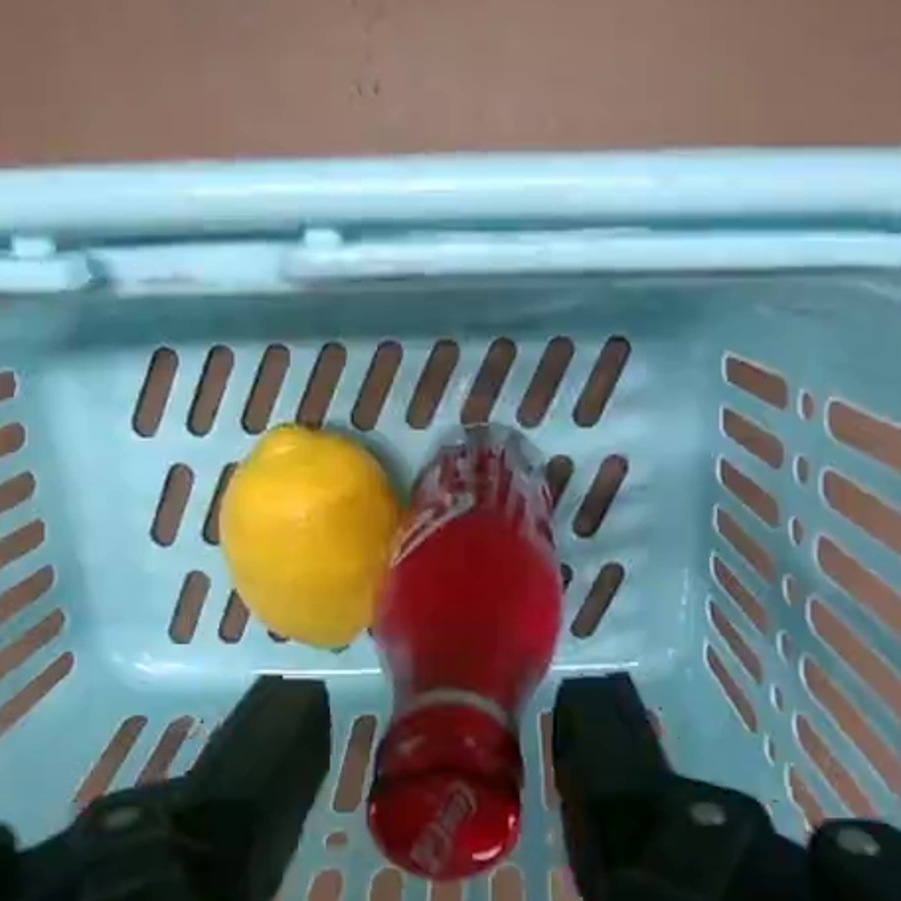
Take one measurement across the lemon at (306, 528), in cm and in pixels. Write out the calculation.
True span ≈ 7.6 cm
Endpoints: (276, 633), (335, 434)
Span in the image = √((335 - 276)² + (633 - 434)²) = 208 px
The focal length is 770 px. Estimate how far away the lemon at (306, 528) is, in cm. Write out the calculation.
Depth = focal length × true span / span in the image = 770 × 7.6 / 208 = 28.1 cm
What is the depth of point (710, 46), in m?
0.262
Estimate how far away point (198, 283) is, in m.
0.126
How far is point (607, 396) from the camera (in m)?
0.297
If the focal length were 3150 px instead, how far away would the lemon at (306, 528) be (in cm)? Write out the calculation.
Depth = focal length × true span / span in the image = 3150 × 7.6 / 208 = 115.1 cm
